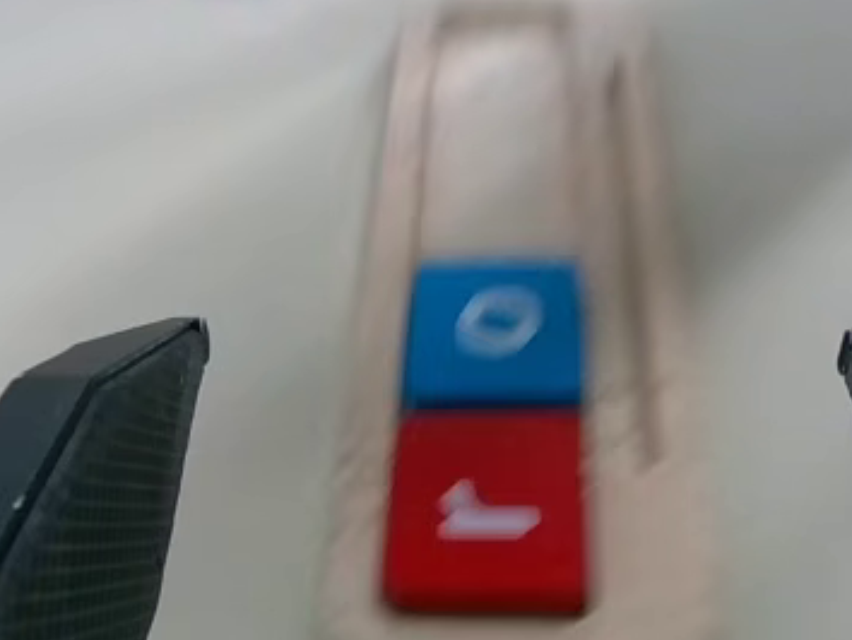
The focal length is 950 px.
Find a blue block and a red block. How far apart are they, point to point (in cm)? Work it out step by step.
Blue block: at (494, 328), depth ≈ 16.1 cm
Red block: at (484, 520), depth ≈ 14.1 cm
Offset across the image ≈ 2.8 cm
Depth offset = 16.1 - 14.1 = 2.0 cm
Distance = √(offset across the image² + depth offset²) = √(2.8² + 2.0²) = 3.4 cm
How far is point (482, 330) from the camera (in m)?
0.161
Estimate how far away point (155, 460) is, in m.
0.085
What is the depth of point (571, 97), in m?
0.211
